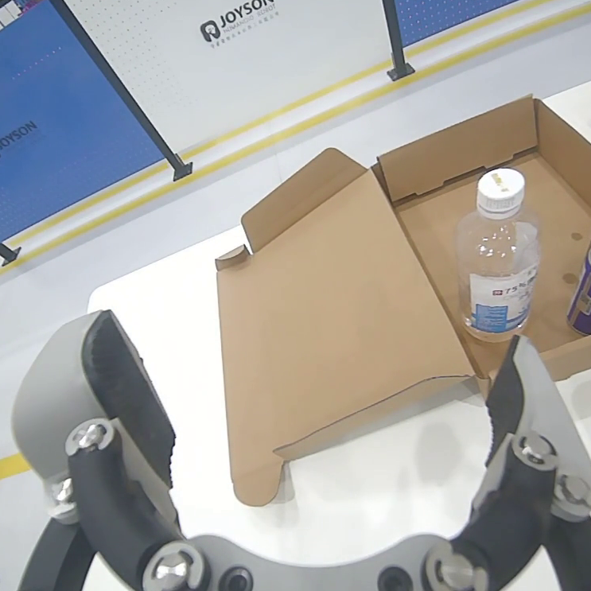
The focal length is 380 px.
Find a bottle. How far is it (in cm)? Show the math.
Position in the image: (498, 237)
Edge pixels: (457, 258), (539, 252)
Span in the image = sqrt((539 - 457)**2 + (258 - 252)**2) = 82 px
Actual span ~ 6.0 cm
Depth = focal length * actual span / span in the image = 380 * 6.0 / 82 = 27.8 cm
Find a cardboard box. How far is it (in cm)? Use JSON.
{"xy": [342, 324], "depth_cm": 41.0}
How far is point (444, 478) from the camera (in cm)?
34.3
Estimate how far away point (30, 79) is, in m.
1.906
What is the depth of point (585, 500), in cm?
7.9
